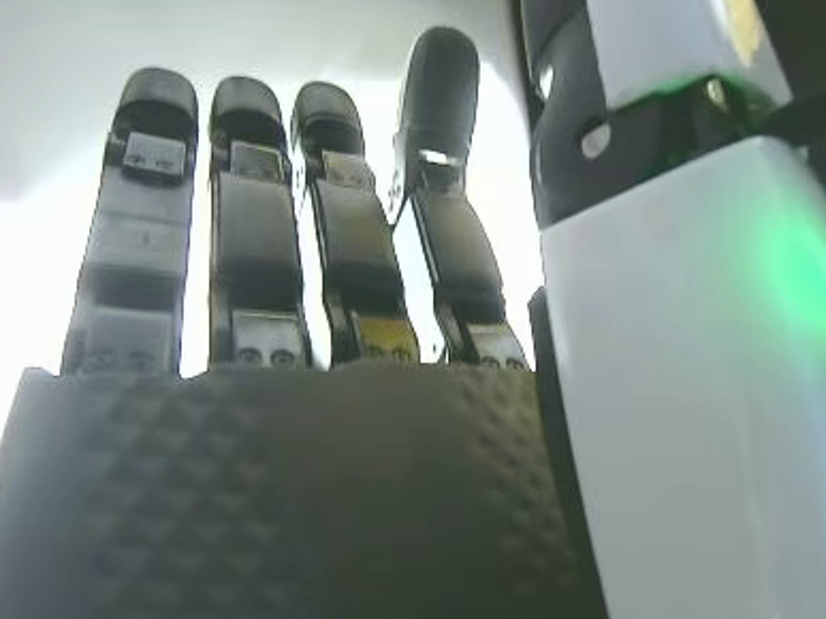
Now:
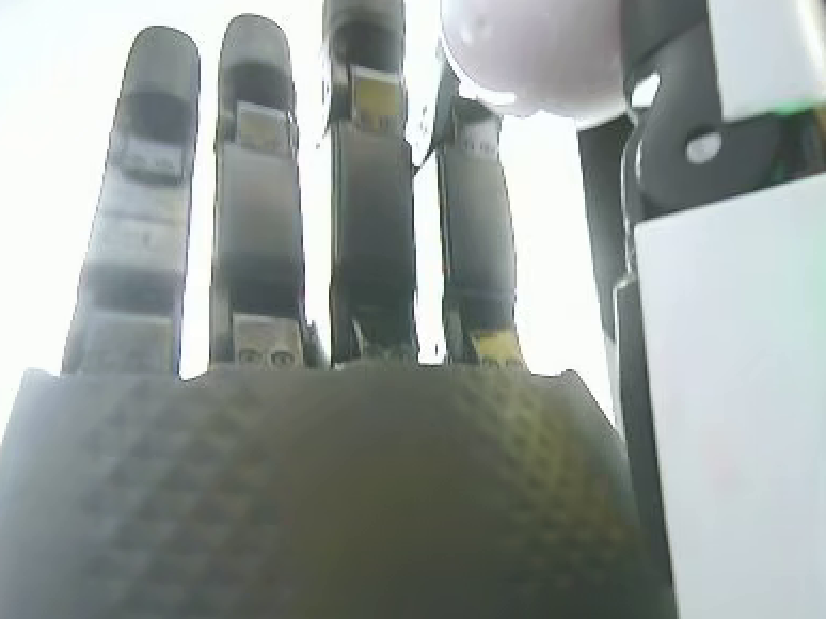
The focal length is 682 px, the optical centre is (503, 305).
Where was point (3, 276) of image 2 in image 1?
[36, 321]
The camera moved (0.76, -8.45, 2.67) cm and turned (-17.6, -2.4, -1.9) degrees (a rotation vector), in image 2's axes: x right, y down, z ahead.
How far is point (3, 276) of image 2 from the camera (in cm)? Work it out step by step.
In image 1: (36, 321)
Lens distortion: too large to triangulate
Estimated depth ≈ 28.5 cm
